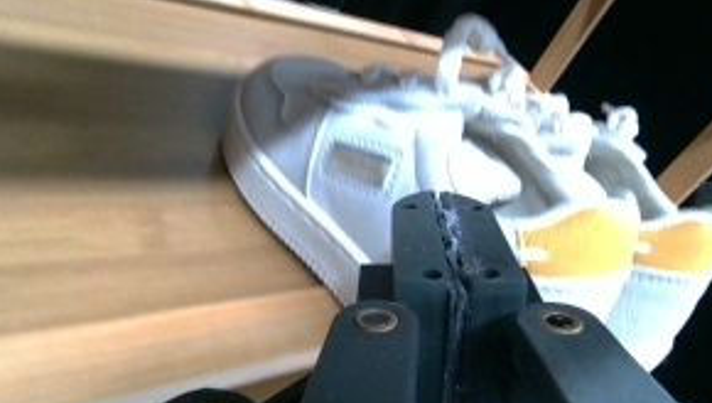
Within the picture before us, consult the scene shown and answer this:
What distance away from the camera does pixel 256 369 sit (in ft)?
0.46

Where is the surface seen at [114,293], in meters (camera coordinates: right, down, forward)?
(-0.063, 0.024, 0.143)

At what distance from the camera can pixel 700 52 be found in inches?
39.12

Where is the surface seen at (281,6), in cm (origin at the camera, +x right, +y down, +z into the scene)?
(-4.4, -11.5, 32.1)

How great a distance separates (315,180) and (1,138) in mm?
95

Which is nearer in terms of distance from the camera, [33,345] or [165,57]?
[33,345]

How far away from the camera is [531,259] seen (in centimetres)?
11.2

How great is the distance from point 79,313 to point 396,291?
92 millimetres

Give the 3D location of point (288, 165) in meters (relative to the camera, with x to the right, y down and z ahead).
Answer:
(-0.021, -0.011, 0.168)

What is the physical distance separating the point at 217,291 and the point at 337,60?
19.4 cm

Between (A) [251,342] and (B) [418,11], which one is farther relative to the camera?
(B) [418,11]

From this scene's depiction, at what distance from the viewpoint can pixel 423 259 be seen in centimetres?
8.6

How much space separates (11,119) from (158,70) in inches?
2.57

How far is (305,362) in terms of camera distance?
0.15m

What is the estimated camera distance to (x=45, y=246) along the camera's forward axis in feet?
0.48

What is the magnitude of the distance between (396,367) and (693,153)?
0.34 metres

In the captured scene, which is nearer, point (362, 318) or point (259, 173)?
point (362, 318)

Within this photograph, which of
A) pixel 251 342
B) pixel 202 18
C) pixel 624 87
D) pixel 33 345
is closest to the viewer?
pixel 33 345

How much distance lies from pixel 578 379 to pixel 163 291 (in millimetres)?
120

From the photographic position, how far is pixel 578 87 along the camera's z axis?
116.9 cm

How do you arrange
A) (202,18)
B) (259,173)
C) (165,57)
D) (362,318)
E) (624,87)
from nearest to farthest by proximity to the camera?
(362,318) < (259,173) < (165,57) < (202,18) < (624,87)

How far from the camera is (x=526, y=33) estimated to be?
1.35m

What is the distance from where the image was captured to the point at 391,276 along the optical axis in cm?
9.0
